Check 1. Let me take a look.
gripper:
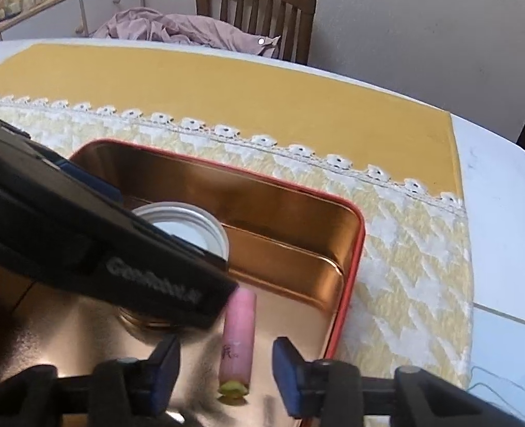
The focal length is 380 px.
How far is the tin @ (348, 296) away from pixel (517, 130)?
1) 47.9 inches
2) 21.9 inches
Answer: 1
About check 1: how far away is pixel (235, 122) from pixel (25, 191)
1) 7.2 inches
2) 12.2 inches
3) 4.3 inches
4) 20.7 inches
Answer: 2
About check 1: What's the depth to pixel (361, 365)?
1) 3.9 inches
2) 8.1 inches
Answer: 2
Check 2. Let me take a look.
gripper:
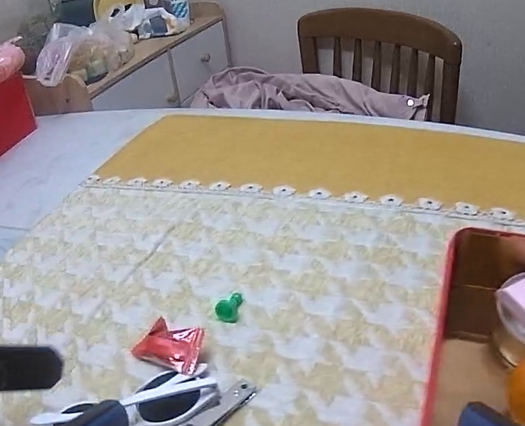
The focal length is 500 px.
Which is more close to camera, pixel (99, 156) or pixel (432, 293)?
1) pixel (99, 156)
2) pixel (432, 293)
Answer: 2
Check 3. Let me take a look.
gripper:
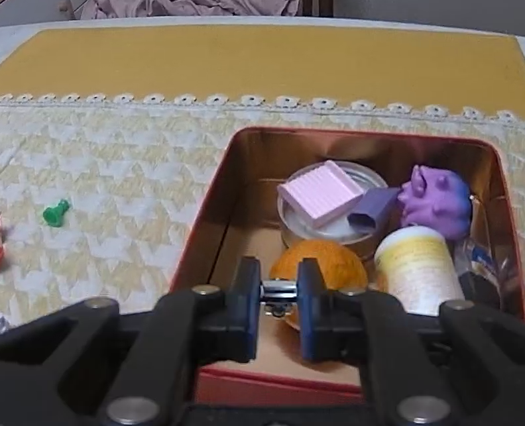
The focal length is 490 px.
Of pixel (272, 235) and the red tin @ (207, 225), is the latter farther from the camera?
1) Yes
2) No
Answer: 2
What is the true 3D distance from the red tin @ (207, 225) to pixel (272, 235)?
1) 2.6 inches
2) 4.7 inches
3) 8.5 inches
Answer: 1
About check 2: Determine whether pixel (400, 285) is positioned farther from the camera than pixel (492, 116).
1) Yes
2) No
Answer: 2
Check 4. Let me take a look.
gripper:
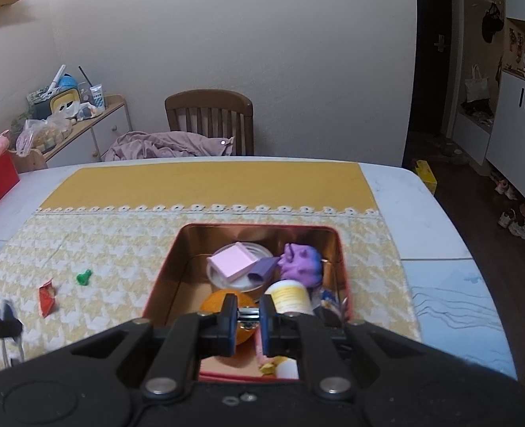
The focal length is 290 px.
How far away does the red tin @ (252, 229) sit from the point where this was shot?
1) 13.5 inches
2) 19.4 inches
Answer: 1
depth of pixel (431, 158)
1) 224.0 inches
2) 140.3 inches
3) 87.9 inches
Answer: 3
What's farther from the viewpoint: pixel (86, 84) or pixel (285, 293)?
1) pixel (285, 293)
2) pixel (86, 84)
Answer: 2
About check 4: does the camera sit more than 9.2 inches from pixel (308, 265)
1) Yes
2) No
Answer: 1
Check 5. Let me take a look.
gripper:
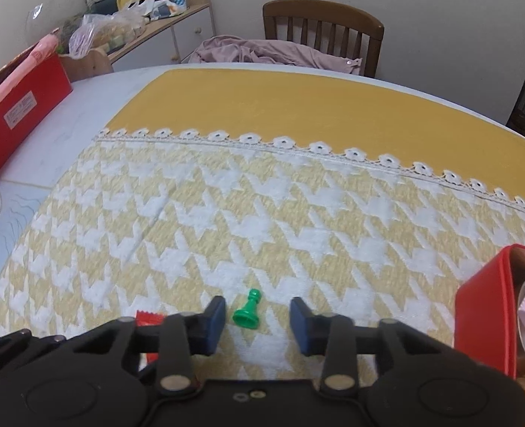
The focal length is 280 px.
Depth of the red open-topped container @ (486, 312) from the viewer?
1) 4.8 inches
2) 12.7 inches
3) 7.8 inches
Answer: 1
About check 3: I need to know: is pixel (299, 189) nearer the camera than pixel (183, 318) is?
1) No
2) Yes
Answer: 1
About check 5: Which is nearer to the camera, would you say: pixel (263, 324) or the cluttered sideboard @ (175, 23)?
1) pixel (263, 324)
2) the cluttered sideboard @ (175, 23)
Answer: 1
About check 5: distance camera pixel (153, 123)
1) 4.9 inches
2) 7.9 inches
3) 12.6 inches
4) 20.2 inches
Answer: 3
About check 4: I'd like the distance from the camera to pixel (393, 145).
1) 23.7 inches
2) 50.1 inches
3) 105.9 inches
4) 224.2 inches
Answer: 2
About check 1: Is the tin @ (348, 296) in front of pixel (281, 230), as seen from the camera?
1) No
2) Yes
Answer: 2
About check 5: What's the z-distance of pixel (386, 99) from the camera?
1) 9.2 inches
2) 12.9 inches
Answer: 2
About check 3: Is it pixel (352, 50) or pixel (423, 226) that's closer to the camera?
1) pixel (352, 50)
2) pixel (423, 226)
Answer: 2
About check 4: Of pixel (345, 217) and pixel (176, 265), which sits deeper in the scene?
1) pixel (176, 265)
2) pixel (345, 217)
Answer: 2
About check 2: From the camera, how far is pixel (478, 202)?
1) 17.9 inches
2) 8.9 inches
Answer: 1
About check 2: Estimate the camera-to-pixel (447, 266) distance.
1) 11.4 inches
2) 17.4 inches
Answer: 1
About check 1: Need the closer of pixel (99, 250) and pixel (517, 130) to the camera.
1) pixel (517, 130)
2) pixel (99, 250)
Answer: 2
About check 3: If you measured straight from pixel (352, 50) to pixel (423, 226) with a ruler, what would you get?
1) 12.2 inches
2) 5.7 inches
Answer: 1
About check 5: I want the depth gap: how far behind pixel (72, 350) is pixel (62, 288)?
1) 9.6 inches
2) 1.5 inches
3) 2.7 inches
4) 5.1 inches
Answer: 4
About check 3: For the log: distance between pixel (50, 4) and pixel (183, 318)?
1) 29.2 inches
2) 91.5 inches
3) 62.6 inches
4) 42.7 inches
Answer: 4
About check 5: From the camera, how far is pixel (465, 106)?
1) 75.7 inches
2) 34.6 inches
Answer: 2
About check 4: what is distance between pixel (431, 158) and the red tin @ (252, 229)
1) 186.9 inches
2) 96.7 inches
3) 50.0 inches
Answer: 2
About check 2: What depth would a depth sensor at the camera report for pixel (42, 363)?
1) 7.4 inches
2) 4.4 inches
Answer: 1
